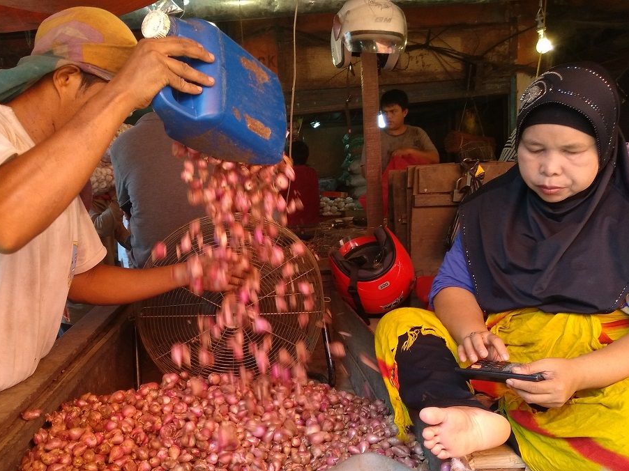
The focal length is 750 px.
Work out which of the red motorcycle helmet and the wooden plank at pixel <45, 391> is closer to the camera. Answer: It looks like the wooden plank is nearer.
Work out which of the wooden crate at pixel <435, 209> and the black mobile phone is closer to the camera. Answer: It looks like the black mobile phone is nearer.
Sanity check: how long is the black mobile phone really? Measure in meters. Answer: I make the black mobile phone about 0.16 m.
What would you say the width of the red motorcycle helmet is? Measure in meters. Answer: Best guess: 0.25 m.
